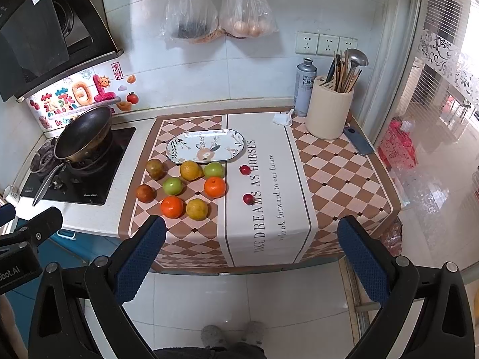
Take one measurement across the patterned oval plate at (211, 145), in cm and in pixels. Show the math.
Physical size ~ 28.1 cm
Edges: (166, 150), (244, 143)
Size in the image = sqrt((244 - 166)**2 + (150 - 143)**2) = 78 px
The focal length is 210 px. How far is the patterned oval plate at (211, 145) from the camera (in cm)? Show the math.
Distance = focal length * physical size / size in the image = 210 * 28.1 / 78 = 75.7 cm
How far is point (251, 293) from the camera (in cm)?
102.3
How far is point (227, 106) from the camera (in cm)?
87.9
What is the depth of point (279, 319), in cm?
90.4
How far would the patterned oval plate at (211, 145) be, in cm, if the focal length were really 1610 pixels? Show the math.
Distance = focal length * physical size / size in the image = 1610 * 28.1 / 78 = 580.0 cm
